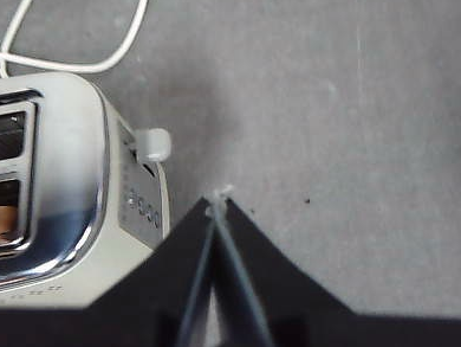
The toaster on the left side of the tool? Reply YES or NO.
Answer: YES
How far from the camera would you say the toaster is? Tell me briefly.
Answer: Estimated at 14.5 inches.
